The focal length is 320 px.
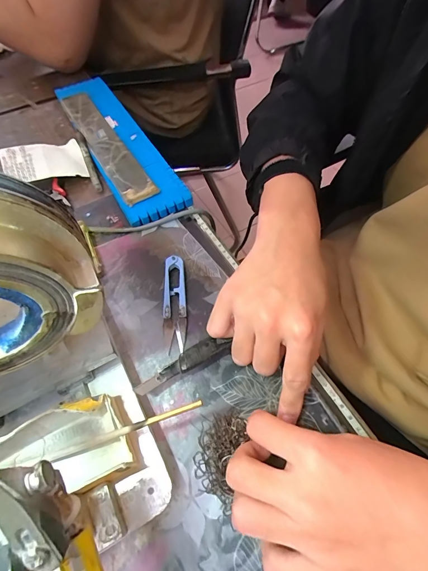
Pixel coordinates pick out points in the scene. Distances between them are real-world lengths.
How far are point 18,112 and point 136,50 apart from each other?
0.246 metres

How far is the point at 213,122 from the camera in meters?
0.879

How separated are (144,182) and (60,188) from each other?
10.5cm

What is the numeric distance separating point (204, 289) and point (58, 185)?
23.4cm

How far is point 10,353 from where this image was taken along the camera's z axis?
0.571 feet

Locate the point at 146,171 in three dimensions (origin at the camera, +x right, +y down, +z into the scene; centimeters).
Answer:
(-8.7, -14.6, 40.8)

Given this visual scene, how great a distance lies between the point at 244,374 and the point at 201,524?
11.2 cm

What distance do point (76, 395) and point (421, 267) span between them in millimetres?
331

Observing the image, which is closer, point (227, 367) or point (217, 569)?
point (217, 569)

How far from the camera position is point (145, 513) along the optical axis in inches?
8.36

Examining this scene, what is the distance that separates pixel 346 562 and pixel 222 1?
2.946 feet

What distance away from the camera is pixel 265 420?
0.206m

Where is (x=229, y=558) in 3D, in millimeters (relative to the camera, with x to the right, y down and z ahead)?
(11, 184, 215)

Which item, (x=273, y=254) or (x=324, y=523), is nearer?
(x=324, y=523)

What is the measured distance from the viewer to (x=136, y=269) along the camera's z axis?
34.3 centimetres

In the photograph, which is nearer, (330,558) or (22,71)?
(330,558)

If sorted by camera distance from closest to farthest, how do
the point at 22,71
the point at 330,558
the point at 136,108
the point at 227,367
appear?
1. the point at 330,558
2. the point at 227,367
3. the point at 22,71
4. the point at 136,108

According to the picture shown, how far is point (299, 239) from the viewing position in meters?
0.262

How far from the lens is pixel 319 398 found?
26.7 cm

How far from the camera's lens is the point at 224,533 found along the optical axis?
0.725ft

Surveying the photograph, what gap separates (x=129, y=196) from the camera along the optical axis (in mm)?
377

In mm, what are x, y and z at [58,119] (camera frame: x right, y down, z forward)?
(-239, -255, 491)

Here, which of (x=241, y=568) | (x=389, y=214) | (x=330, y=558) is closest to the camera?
(x=330, y=558)
